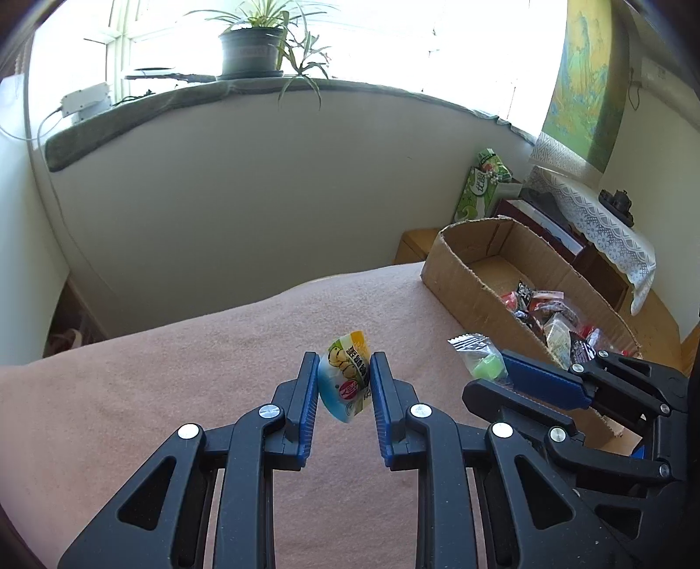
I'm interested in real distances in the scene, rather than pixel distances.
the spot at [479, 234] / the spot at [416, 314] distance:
137 millimetres.
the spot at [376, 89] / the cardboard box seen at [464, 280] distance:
507 millimetres.
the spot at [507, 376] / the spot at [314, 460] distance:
127 millimetres.
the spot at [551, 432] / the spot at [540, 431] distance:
7 millimetres.
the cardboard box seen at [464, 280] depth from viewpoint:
214 millimetres.
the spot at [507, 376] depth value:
111 millimetres.
